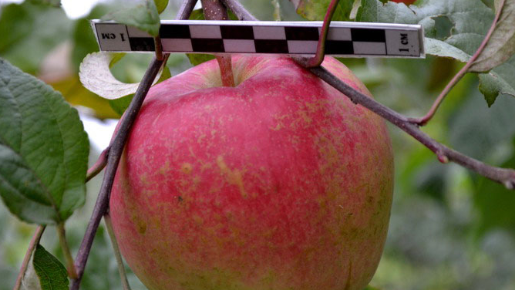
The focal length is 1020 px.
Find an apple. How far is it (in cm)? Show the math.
Position in the image: (254, 194)
Endpoints: (129, 264), (383, 123)
Size in the image = √((383 − 129)² + (264 − 123)²) = 291 px
Real size ≈ 8.8 cm
Distance = focal length × real size ÷ size in the image = 1020 × 8.8 ÷ 291 = 30.8 cm
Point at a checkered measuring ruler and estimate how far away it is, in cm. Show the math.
Position in the image: (265, 37)
Endpoints: (96, 35), (422, 39)
Size in the image = √((422 − 96)² + (39 − 35)²) = 326 px
Real size ≈ 9.8 cm
Distance = focal length × real size ÷ size in the image = 1020 × 9.8 ÷ 326 = 30.7 cm
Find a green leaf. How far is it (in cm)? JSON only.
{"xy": [457, 37], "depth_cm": 32.9}
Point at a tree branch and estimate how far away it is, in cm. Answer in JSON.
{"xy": [107, 183], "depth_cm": 31.0}
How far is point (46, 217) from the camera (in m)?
0.301
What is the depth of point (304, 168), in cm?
30.3
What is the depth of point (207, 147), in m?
0.301
